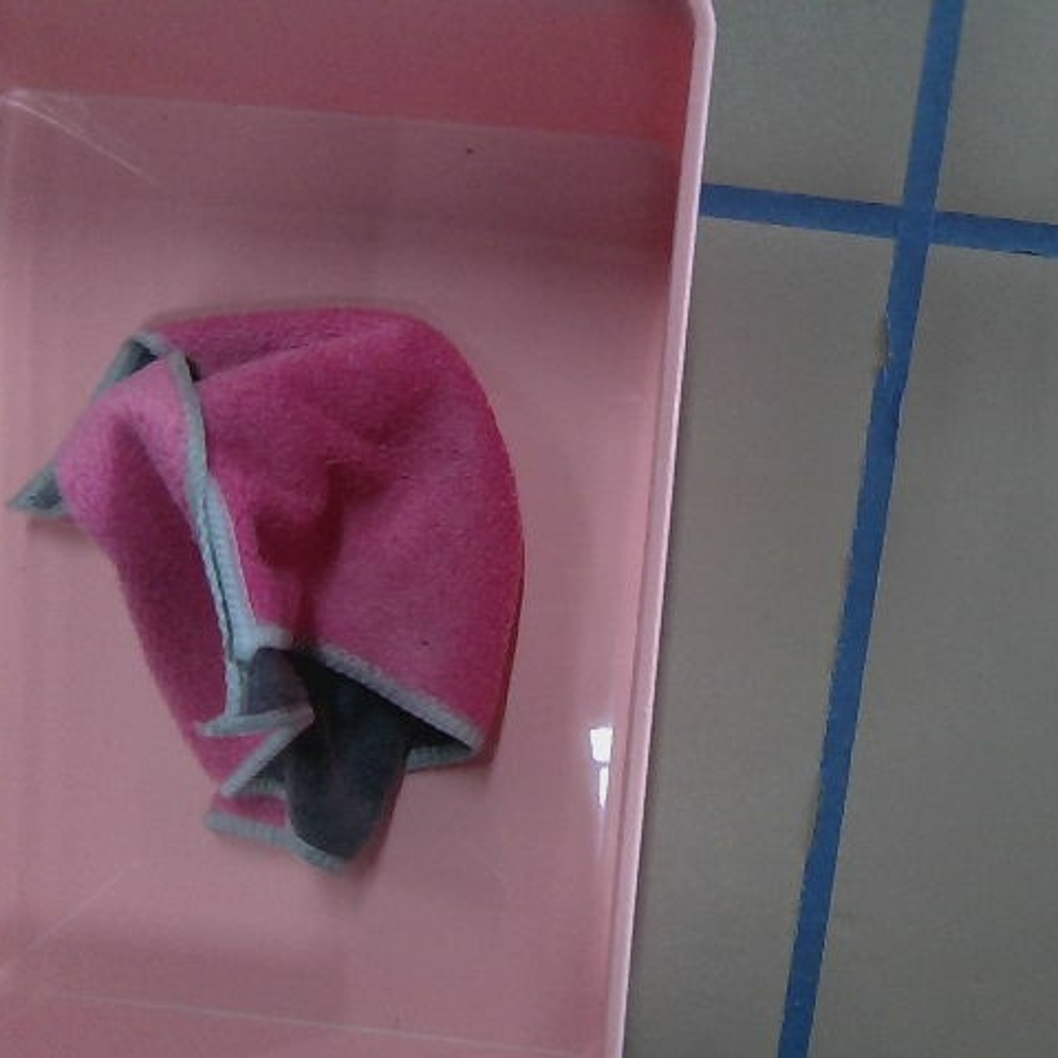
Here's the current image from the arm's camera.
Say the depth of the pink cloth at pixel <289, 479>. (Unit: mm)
284 millimeters
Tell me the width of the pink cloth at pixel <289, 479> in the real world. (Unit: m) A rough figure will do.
0.12 meters
